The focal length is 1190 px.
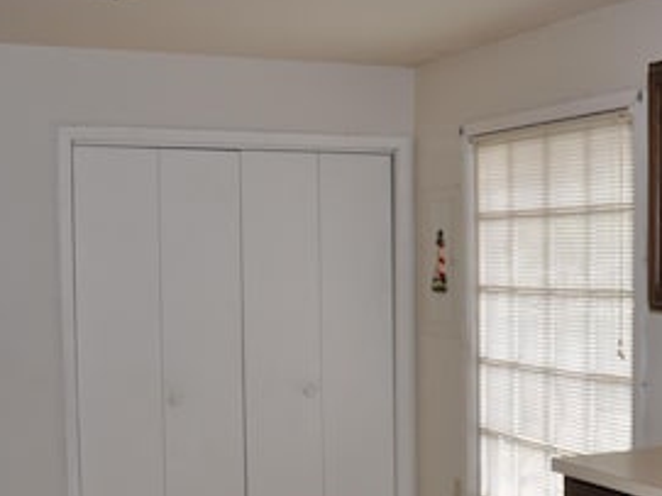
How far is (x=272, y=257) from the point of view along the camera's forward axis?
5.62 meters

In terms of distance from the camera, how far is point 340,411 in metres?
5.72

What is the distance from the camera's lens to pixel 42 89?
5286mm

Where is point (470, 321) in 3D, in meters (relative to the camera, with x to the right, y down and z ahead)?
(0.62, 0.32, 5.25)

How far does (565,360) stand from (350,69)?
1929 millimetres

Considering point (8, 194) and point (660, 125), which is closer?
point (660, 125)

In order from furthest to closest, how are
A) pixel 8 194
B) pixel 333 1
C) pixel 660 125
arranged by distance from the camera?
pixel 8 194 > pixel 333 1 > pixel 660 125

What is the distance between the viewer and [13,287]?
5241 mm

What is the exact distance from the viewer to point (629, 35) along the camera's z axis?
417 centimetres

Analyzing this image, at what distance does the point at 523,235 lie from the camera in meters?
4.83

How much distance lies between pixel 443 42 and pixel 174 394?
1.97 meters

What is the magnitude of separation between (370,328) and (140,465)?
125cm

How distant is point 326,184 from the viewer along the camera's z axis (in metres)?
5.71

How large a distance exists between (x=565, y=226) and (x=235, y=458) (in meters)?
1.97

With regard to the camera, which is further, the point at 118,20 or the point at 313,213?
the point at 313,213

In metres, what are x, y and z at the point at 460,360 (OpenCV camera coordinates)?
(0.59, 0.51, 5.35)

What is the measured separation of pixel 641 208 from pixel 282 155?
2.08m

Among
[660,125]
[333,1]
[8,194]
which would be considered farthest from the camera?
[8,194]

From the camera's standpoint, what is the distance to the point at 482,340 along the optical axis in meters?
5.19

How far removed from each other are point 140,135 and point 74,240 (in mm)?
542

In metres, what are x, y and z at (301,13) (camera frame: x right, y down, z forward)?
(-0.10, -0.86, 4.51)

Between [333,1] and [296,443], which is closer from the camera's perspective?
[333,1]

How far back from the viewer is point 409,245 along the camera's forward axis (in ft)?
19.0
